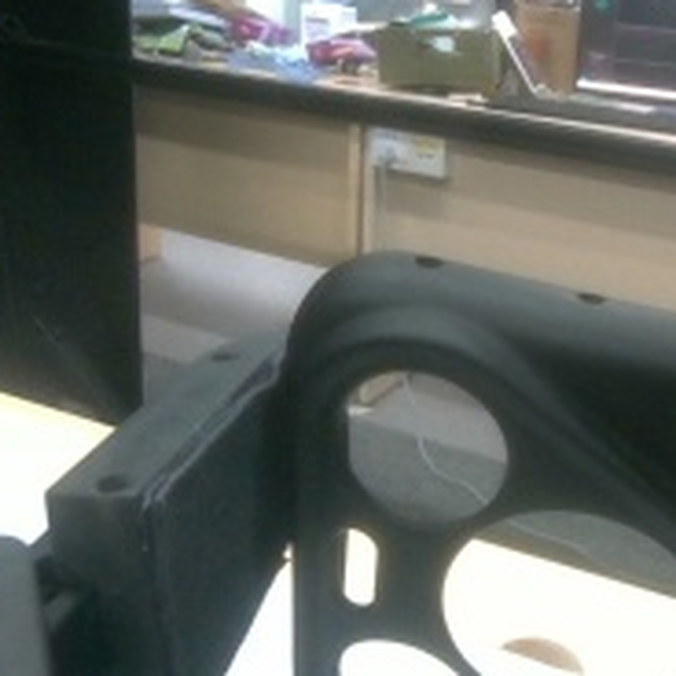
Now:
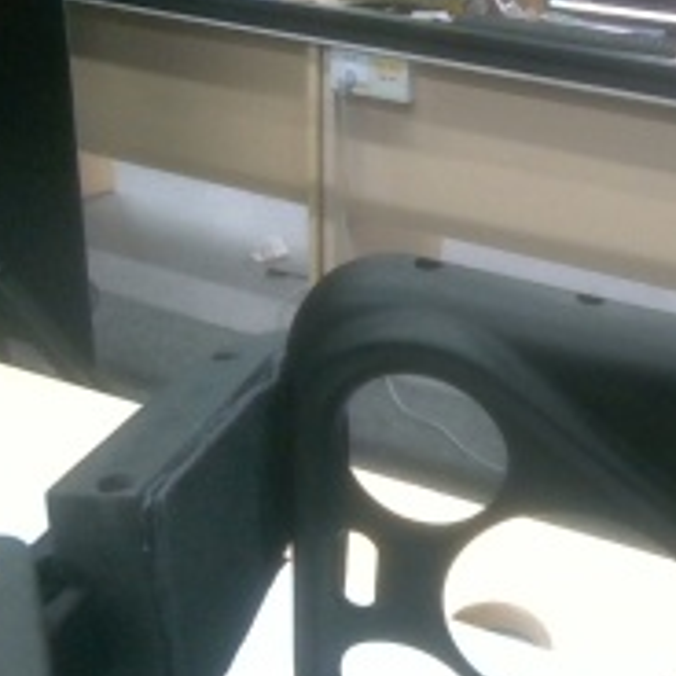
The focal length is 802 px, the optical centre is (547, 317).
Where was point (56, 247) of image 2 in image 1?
[114, 313]
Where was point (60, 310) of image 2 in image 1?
[112, 370]
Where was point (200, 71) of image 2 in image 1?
[249, 148]
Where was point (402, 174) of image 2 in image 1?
[436, 244]
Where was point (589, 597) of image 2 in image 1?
[619, 634]
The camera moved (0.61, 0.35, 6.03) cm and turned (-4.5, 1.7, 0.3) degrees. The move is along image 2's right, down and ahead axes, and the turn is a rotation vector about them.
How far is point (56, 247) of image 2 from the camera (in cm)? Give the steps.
In image 1: (114, 313)
Lens distortion: small
Corrected for the turn = (114, 313) rotated by (4.5, -1.7, -0.3) degrees = (81, 252)
Shift in x = 81 - 56 = 25 px
Pixels from centre = 81 - 547 = -466 px
Depth = (focal length * move right - pixels from centre * move ahead) / shift = (802 * 0.61 - (-466) * 6.03) / 25 = (489.22 - (-2809.98)) / 25 = 3299.2 / 25 = 132.0 cm
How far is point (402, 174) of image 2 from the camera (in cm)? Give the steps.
In image 1: (436, 244)
Lens distortion: small
Corrected for the turn = (436, 244) rotated by (4.5, -1.7, -0.3) degrees = (410, 180)
Shift in x = 410 - 402 = 8 px, too small to triangulate
Estimated depth ≈ 163.3 cm
